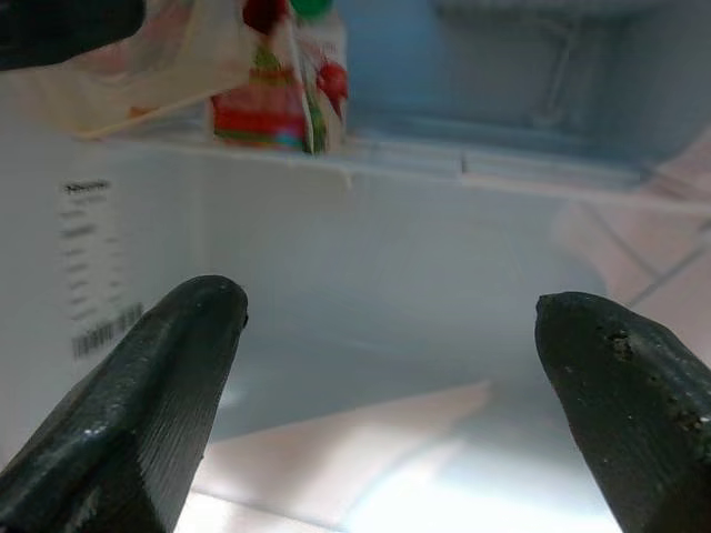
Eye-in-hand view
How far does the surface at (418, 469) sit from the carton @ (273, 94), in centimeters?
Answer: 24.4 cm
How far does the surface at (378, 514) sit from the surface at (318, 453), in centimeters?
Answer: 5.6 cm
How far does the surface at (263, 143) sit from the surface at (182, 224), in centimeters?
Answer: 14.3 cm
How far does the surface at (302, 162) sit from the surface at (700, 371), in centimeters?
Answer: 21.4 cm
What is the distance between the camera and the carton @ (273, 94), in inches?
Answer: 9.7 in
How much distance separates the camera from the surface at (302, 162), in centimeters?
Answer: 25.0 cm
